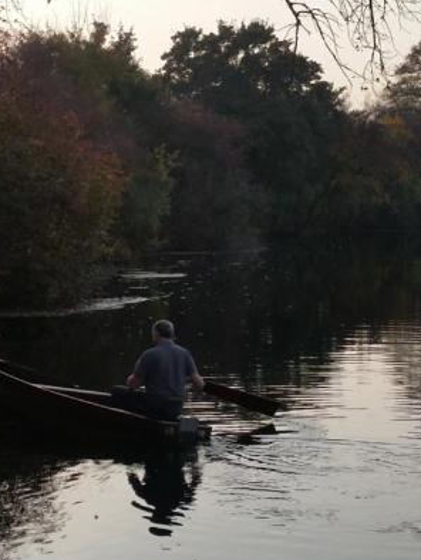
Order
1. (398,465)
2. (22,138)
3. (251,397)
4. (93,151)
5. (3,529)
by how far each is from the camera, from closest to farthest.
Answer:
(3,529) → (398,465) → (251,397) → (22,138) → (93,151)

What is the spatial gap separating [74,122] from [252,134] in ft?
133

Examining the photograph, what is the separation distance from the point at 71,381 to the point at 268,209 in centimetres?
5758

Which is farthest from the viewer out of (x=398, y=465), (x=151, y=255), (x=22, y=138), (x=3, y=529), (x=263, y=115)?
(x=263, y=115)

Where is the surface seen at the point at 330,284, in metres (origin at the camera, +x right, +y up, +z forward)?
(4.57, -0.18, 48.16)

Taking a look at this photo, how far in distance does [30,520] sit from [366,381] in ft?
33.7

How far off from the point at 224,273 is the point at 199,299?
13.4 m

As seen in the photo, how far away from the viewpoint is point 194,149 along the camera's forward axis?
70.8 m

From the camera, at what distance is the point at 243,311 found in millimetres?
36829

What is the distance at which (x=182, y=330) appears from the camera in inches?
1239

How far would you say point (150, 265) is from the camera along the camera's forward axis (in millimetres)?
59969

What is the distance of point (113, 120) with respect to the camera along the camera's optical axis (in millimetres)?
59288

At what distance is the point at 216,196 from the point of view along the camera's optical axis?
7155 centimetres

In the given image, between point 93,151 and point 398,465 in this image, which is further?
point 93,151

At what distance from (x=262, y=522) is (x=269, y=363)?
12.5 meters

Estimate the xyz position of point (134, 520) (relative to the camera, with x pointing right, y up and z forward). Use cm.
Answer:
(-82, -258, 1349)

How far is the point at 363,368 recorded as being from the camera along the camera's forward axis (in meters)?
24.3

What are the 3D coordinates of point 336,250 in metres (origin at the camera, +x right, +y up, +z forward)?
(7.40, 1.73, 74.31)

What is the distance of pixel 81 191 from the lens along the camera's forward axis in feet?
118

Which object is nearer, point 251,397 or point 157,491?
point 157,491

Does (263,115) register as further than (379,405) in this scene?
Yes

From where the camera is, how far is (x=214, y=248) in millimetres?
73014

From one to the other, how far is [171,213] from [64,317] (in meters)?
36.1
